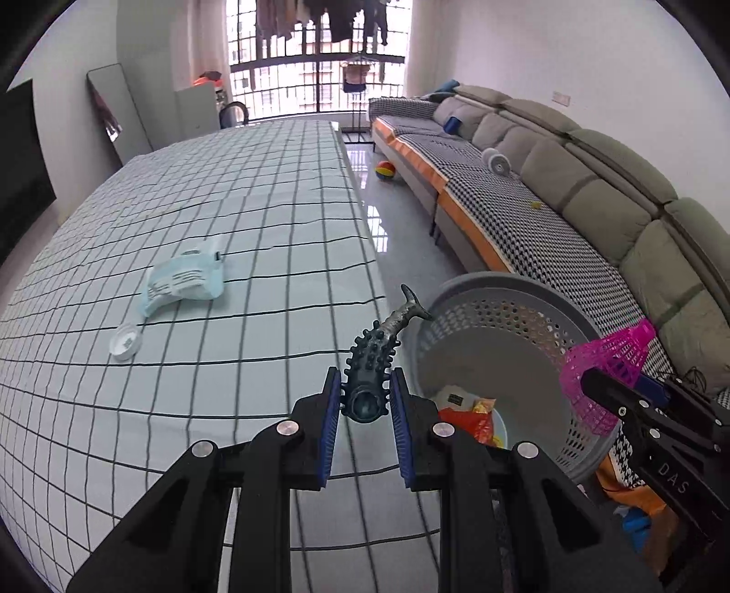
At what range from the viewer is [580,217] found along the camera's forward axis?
0.969 metres

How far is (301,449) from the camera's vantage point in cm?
7.2

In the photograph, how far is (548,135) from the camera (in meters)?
1.204

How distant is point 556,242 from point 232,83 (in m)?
3.955

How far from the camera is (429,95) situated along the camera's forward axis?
2.237 metres

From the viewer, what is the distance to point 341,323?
0.752 feet

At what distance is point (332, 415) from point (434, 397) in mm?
409

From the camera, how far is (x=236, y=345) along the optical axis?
0.690 feet

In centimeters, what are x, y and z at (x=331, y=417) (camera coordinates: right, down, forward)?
(-1.2, 3.7, 8.8)

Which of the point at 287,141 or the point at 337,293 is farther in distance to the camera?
the point at 287,141

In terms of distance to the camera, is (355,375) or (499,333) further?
(499,333)

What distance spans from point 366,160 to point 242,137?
2096 mm

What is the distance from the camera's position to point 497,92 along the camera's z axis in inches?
63.53

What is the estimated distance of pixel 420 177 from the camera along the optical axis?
1.499m

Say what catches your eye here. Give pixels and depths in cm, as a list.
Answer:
- table [228,219]: 33.7 cm
- spiky toy [372,361]: 12.1 cm
- bin [511,292]: 32.8 cm

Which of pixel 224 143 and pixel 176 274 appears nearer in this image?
pixel 176 274

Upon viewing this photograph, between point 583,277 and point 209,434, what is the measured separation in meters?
1.064

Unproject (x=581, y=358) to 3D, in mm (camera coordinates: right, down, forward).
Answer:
(142, 35, 141)
